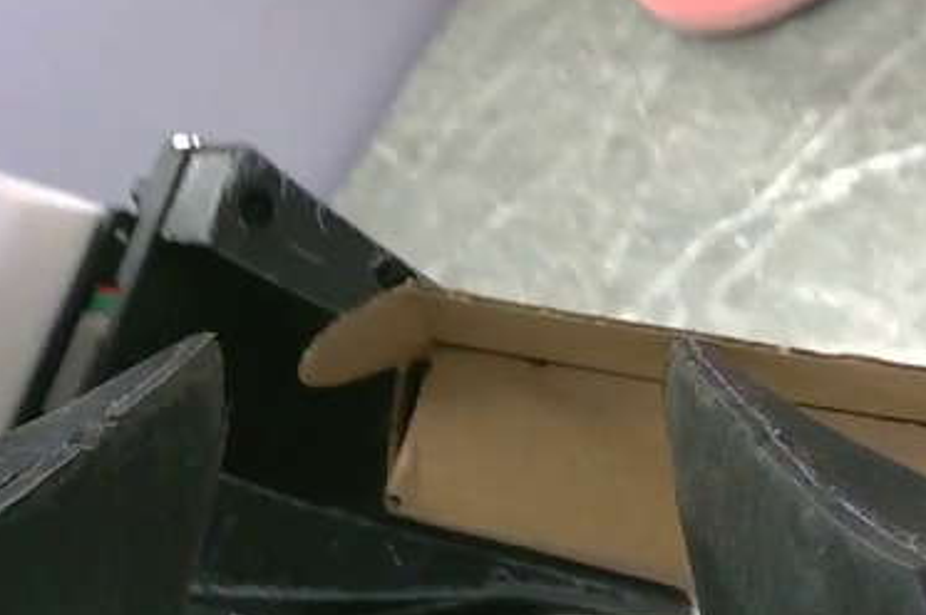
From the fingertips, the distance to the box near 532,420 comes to 27mm.
